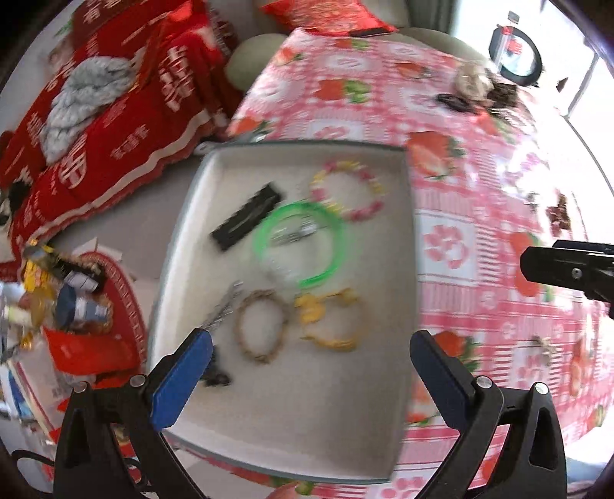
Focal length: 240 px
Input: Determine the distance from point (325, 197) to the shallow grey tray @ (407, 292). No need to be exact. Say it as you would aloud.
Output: One hundred fifteen millimetres.
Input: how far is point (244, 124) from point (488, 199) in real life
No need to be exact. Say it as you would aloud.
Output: Three hundred twenty-nine millimetres.
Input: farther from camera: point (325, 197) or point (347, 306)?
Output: Point (325, 197).
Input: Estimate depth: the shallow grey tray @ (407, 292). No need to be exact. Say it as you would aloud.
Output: One hundred eighty-seven millimetres.
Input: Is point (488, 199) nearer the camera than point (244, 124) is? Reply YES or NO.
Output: YES.
